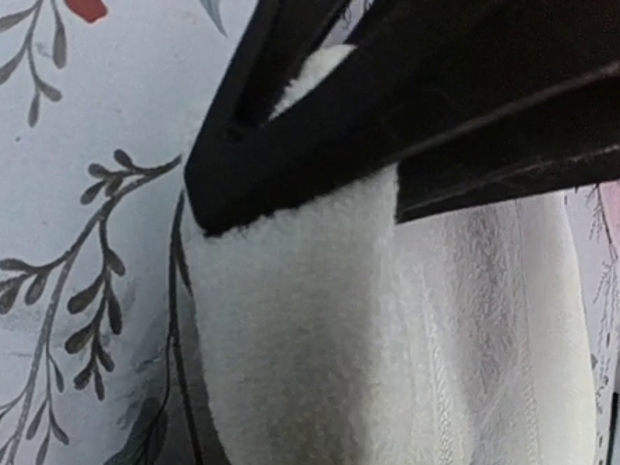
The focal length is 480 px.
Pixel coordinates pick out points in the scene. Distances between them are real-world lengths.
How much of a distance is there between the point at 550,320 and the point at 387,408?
109 mm

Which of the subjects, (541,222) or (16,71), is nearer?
(16,71)

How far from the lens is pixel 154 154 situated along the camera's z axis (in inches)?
3.61

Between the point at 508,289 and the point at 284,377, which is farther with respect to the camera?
the point at 508,289

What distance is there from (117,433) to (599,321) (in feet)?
0.897

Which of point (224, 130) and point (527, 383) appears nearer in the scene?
point (224, 130)

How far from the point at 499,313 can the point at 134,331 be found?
0.111 m

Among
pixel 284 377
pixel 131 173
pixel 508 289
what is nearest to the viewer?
pixel 284 377

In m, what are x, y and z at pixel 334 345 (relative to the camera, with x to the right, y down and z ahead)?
(0.003, 0.016, 0.066)

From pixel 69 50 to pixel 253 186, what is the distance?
5.2cm

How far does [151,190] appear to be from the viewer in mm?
91

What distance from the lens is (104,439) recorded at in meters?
0.079

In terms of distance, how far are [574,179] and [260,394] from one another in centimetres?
6.1

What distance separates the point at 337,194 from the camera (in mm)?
67

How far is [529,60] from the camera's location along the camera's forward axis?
0.042 meters

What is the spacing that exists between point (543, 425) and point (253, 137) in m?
0.151

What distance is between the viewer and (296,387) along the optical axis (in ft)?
0.218

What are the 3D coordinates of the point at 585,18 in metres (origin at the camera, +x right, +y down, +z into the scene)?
(0.026, -0.021, 0.037)

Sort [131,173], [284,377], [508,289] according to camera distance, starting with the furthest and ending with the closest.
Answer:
[508,289] → [131,173] → [284,377]

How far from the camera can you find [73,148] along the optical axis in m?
0.081

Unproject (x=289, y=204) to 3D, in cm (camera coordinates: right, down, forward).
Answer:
(-0.3, -0.4, 6.7)

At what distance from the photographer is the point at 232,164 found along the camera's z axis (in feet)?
0.222

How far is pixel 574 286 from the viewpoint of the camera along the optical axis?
0.502 ft
